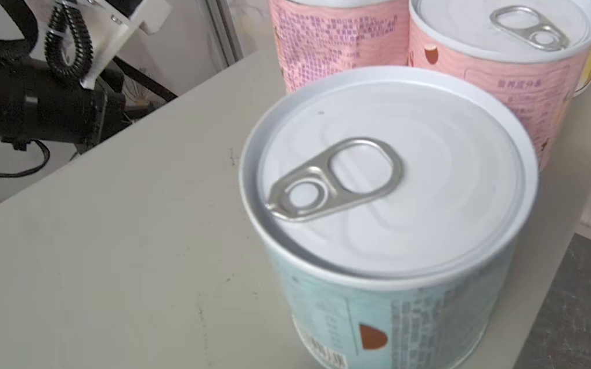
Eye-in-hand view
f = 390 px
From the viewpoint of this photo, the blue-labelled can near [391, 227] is 9 cm away.
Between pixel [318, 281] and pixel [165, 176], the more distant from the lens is pixel [165, 176].
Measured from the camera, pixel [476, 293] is 9 cm away.
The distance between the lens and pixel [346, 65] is 18 cm.
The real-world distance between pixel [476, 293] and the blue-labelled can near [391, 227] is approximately 3 cm.
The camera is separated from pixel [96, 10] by 35 cm.
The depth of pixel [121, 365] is 14 cm.
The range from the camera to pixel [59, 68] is 36 cm.
